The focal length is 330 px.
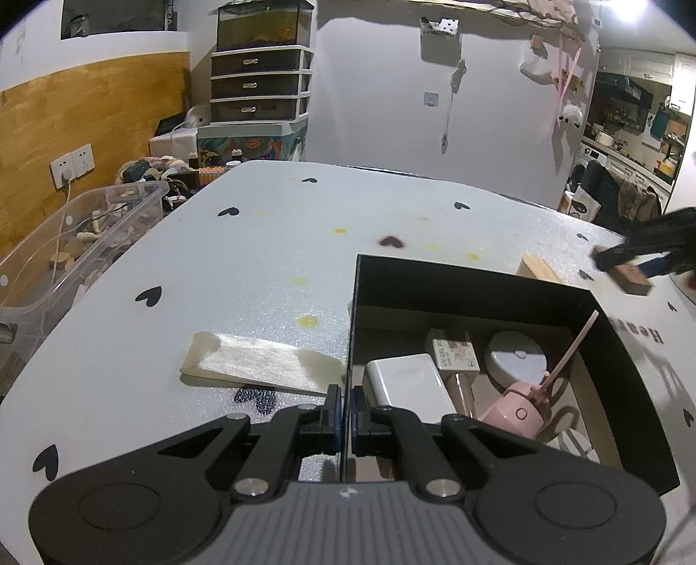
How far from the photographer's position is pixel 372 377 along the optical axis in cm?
19.0

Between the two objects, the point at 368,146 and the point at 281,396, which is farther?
the point at 368,146

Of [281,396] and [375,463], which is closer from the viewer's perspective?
[375,463]

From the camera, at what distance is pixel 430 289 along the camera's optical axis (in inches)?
8.91

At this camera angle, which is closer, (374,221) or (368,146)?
(374,221)

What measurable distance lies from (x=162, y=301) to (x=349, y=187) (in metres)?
0.345

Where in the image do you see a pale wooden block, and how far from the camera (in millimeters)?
[540, 268], 316 millimeters

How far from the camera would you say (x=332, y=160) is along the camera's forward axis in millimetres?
1223

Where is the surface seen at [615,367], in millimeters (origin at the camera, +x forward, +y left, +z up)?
(172, -192, -36)

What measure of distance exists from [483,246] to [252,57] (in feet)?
3.260

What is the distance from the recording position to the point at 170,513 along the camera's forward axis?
4.7 cm

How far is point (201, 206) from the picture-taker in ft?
1.372

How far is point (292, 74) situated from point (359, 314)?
3.291ft

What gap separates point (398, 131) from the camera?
111.0cm

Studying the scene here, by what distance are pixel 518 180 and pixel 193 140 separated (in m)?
1.266

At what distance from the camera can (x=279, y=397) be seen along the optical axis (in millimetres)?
206

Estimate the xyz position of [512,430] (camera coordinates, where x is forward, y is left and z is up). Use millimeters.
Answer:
(175, -102, -70)

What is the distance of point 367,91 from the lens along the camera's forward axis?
1.024 m
